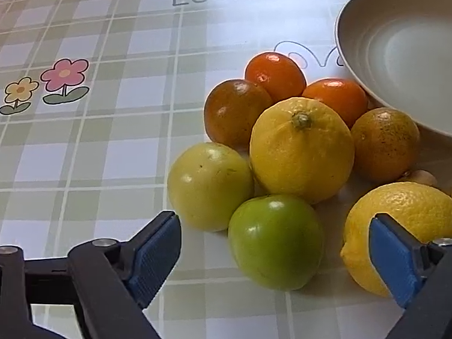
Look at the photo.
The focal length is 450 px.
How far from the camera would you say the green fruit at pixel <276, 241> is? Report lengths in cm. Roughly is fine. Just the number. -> 19
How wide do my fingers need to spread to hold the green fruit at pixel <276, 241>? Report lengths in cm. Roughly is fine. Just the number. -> 4
